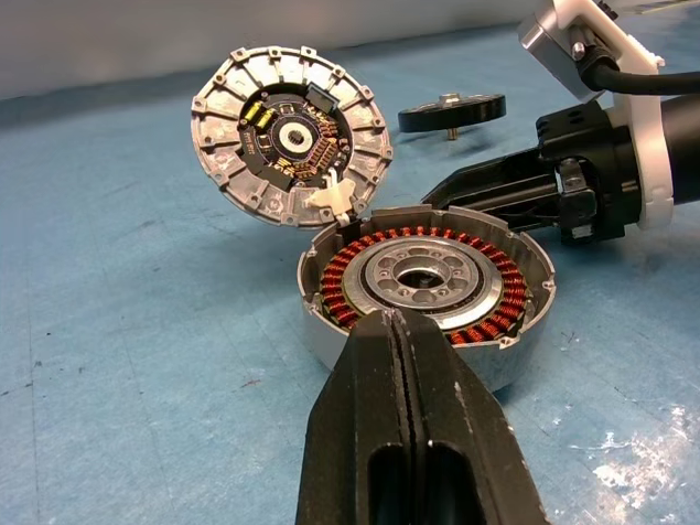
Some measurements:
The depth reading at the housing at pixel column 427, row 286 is 6.9 inches.
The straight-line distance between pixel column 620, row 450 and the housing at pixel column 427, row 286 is 3.4 inches.
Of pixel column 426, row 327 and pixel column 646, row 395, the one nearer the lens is pixel column 426, row 327.
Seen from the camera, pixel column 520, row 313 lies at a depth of 5.9 inches.
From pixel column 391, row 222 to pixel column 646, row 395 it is 4.8 inches.
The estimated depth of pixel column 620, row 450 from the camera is 5.6 inches.
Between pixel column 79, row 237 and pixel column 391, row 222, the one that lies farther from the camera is pixel column 79, row 237.
